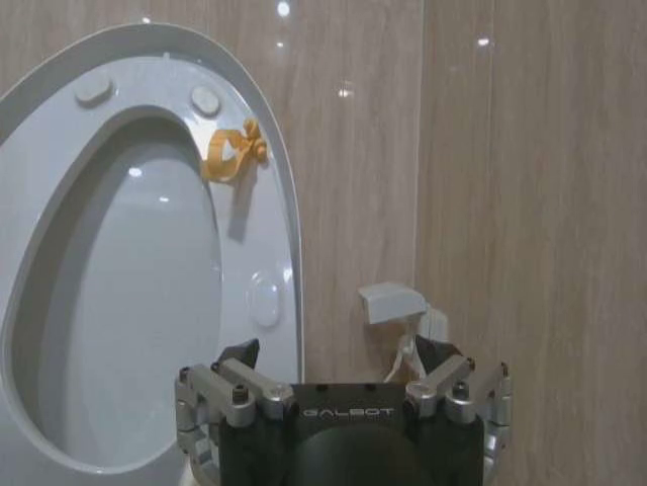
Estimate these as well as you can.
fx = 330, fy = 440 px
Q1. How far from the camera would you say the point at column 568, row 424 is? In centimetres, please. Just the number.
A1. 38.5

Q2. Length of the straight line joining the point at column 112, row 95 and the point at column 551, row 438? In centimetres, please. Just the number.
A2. 62.0

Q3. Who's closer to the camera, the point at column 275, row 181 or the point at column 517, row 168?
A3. point at column 275, row 181

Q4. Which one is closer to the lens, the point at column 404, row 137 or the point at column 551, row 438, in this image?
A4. point at column 551, row 438

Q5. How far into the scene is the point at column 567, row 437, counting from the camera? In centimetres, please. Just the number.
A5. 38.4

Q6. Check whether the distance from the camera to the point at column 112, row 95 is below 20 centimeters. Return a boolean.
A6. false

